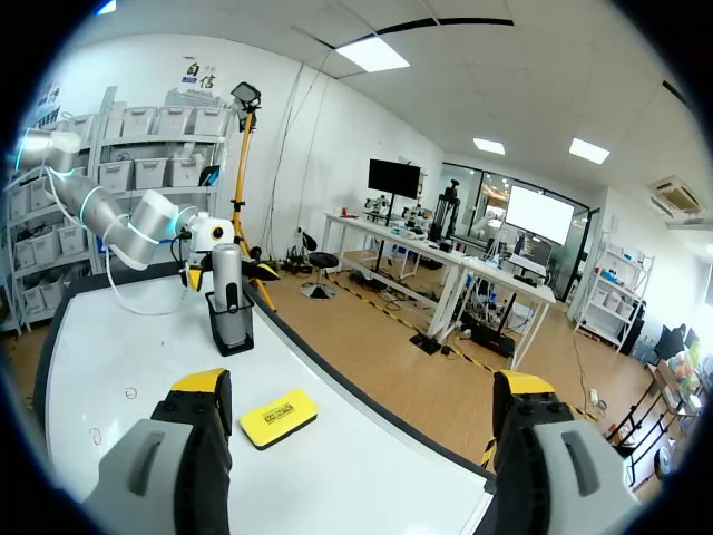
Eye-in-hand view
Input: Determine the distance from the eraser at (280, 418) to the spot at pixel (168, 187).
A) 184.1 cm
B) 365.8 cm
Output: A) 184.1 cm
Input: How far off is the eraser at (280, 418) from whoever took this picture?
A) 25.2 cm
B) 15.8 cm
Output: A) 25.2 cm
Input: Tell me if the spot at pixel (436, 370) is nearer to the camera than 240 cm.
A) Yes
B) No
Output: A) Yes
